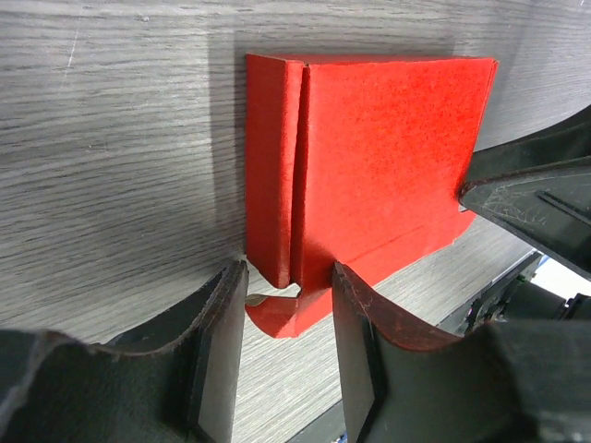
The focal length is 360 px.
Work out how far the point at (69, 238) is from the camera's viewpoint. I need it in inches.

The camera is 4 in from the point at (69, 238).

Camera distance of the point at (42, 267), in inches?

Depth: 4 in.

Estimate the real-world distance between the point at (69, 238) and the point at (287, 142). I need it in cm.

Roughly 7 cm in a straight line.

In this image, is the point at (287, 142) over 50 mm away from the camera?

yes

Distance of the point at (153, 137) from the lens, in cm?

I'd estimate 11 cm.

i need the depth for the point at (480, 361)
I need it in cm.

About 4 cm.

